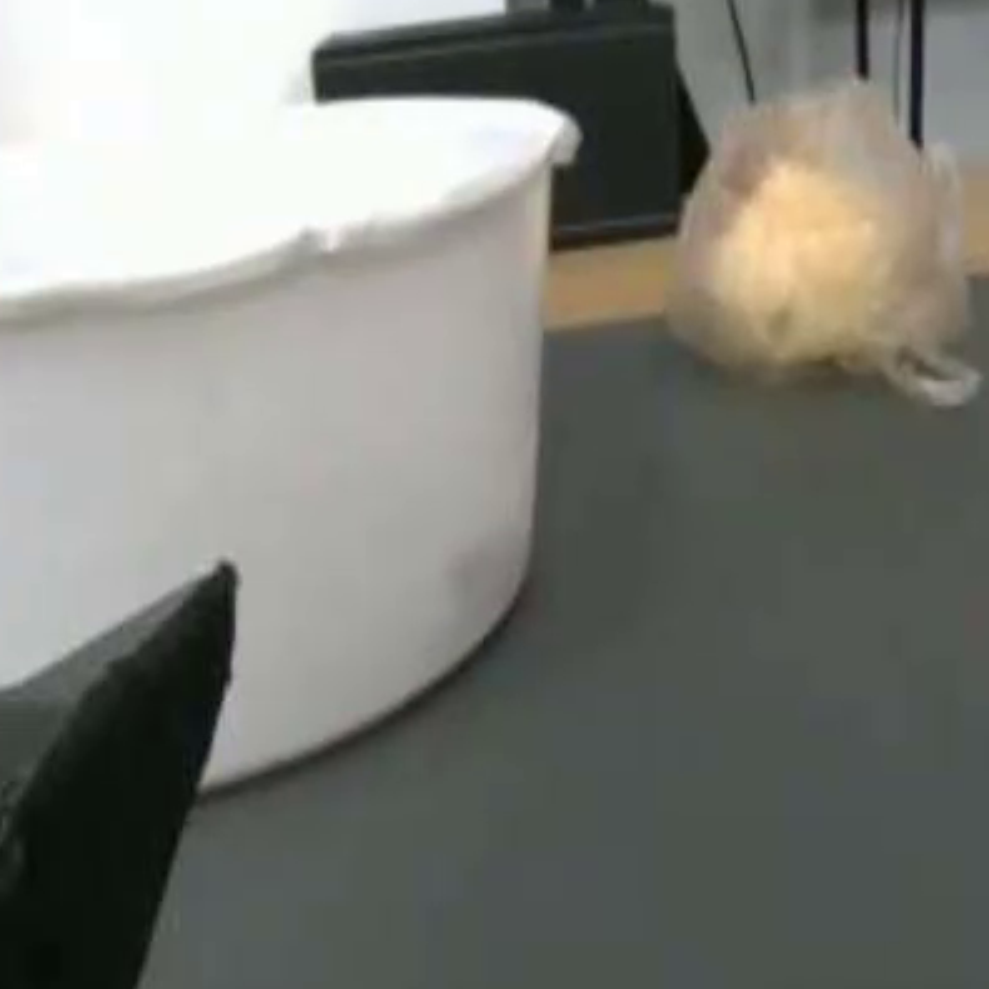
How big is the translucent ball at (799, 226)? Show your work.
Real span ≈ 10.8 cm
Edges: (685, 206), (968, 258)
Span in the image = sqrt((968 - 685)^2 + (258 - 206)^2) = 288 px
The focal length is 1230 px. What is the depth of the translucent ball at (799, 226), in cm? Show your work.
Distance from the camera = focal length * real span / span in the image = 1230 * 10.8 / 288 = 46.1 cm
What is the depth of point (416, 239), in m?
0.26
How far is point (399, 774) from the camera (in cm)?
27.8
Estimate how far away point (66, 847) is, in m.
0.10
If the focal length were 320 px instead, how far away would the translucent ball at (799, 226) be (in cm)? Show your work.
Distance from the camera = focal length * real span / span in the image = 320 * 10.8 / 288 = 12.0 cm
